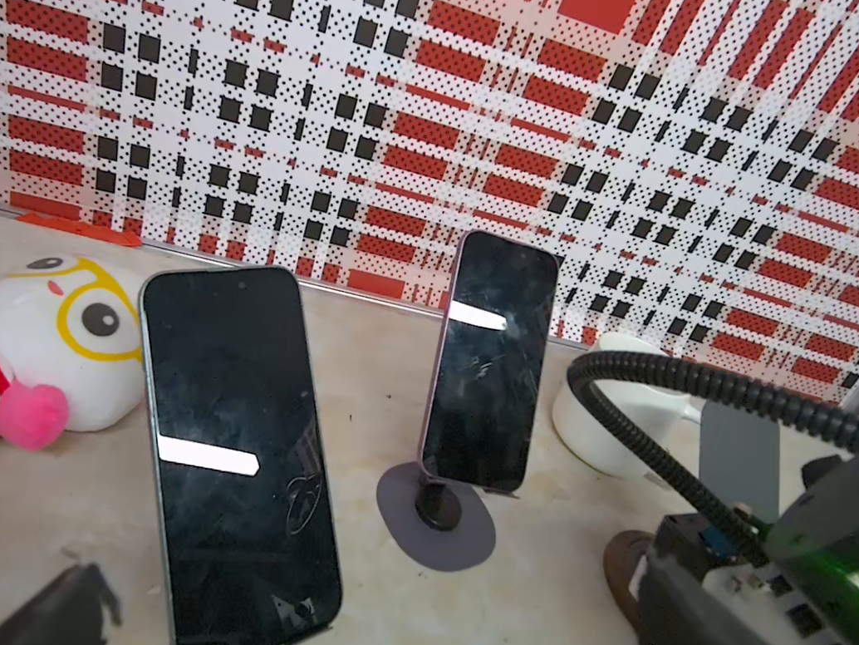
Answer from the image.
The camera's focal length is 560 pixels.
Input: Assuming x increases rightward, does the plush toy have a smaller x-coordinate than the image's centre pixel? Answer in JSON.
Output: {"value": "yes"}
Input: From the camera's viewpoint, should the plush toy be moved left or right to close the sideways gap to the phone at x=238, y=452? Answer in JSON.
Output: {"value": "right"}
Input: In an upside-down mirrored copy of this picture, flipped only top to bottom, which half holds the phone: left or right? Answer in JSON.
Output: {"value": "left"}
